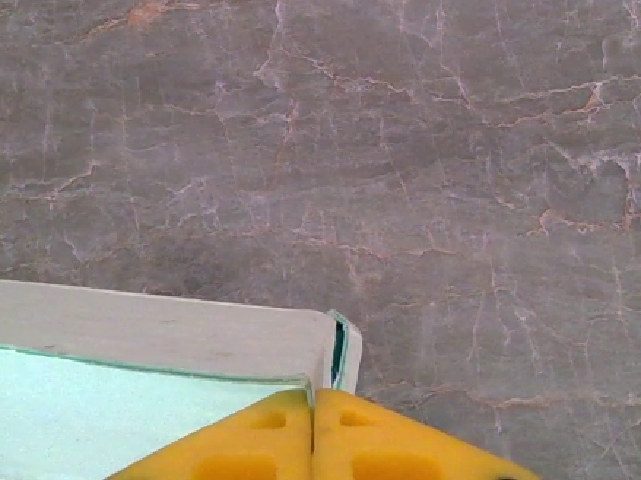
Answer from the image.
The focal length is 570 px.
Operator: Camera-to-surface at [599, 48] range? No need to be exact.
Robot: around 229 mm
Operator: Which sits closer to the camera, the surface at [437, 474] or the surface at [446, 342], in this frame?
Robot: the surface at [437, 474]
Operator: Which one is more in the foreground, the surface at [466, 244] or the surface at [373, 435]?
Robot: the surface at [373, 435]
Operator: From this vantage point, how far off is the surface at [57, 200]? No need to be exact.
Robot: around 240 mm
Operator: Depth to the surface at [111, 245], please. No need to be exact.
Robot: around 235 mm
